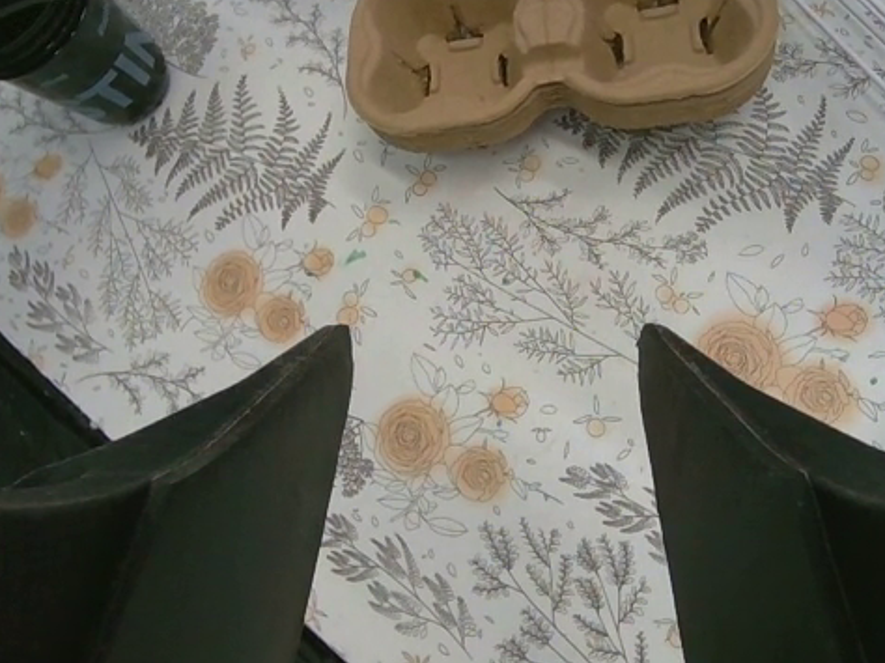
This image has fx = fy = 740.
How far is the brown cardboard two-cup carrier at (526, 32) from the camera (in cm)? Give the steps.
Real span ≈ 21.2 cm
Edge pixels: (349, 54), (775, 2)
Span in pixels = sqrt((775 - 349)^2 + (54 - 2)^2) = 429 px
Depth = focal length * real span / span in pixels = 740 * 21.2 / 429 = 36.6 cm
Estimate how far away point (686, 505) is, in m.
0.113
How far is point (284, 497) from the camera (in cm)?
10.6
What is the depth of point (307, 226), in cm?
43.9
